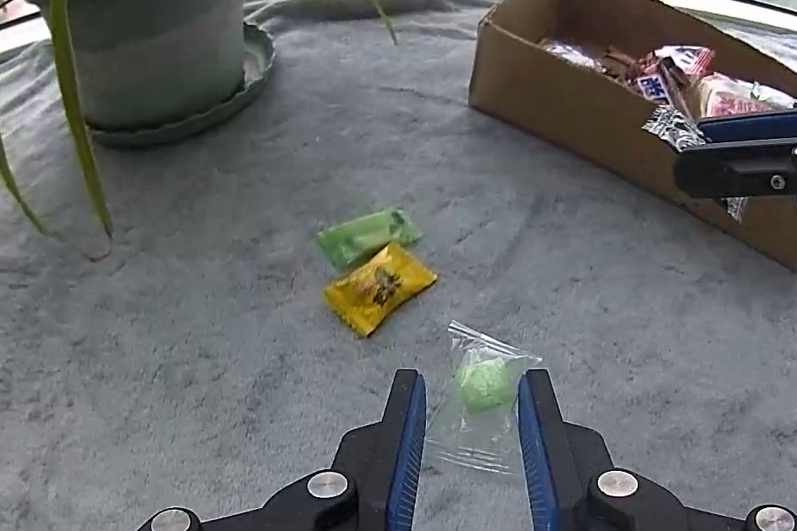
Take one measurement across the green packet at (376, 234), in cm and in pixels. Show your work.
Physical size ≈ 4.7 cm
Opposite edges: (324, 254), (410, 221)
Size in pixels = √((410 - 324)² + (254 - 221)²) = 92 px
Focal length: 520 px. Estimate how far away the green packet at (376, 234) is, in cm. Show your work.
Depth = focal length · physical size / size in pixels = 520 · 4.7 / 92 = 26.6 cm
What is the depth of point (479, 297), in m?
0.24
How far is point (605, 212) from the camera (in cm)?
29.3
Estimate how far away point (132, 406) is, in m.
0.18
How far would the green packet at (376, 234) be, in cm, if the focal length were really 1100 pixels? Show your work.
Depth = focal length · physical size / size in pixels = 1100 · 4.7 / 92 = 56.2 cm
